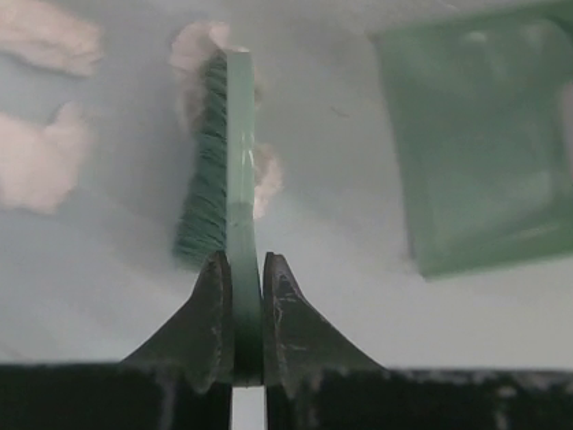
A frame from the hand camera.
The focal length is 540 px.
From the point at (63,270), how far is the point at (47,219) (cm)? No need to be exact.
3 cm
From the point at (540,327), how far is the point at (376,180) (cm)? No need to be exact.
14 cm
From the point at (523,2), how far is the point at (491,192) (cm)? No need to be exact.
11 cm
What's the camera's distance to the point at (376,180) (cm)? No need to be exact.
31 cm
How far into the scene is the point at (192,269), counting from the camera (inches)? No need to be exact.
12 in
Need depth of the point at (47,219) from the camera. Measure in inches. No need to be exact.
12 in
